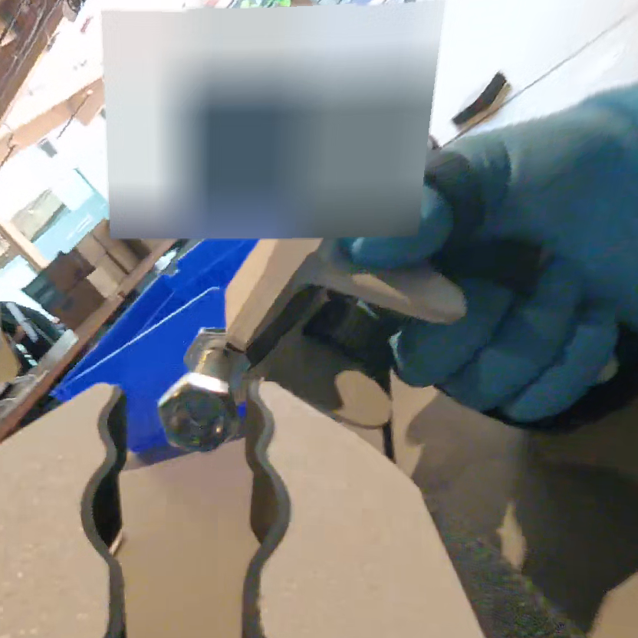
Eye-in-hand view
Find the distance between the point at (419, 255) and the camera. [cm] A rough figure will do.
19 centimeters
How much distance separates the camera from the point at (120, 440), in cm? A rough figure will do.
11 centimeters
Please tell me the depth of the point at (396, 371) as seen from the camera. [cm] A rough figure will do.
24 centimeters
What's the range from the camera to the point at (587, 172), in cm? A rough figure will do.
23 centimeters
